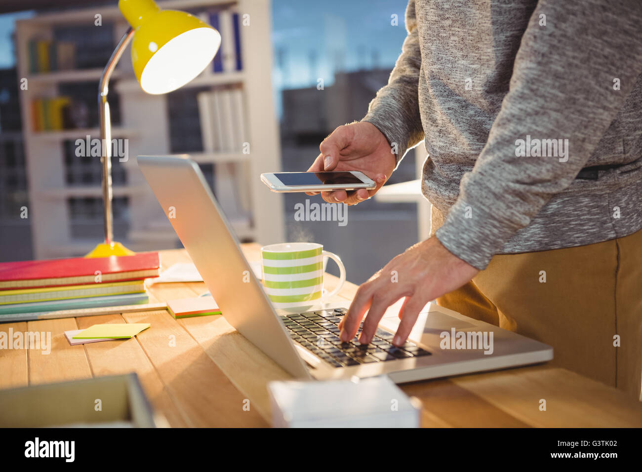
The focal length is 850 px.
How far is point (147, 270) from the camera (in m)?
1.122
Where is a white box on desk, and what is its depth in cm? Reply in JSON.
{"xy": [342, 404], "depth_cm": 63.2}
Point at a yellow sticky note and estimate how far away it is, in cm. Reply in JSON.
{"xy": [112, 331], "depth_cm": 96.8}
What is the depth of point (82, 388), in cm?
70.0
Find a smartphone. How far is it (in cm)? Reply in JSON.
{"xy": [316, 181], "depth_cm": 103.2}
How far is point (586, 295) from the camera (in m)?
0.961
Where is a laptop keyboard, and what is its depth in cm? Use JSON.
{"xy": [337, 350], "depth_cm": 82.5}
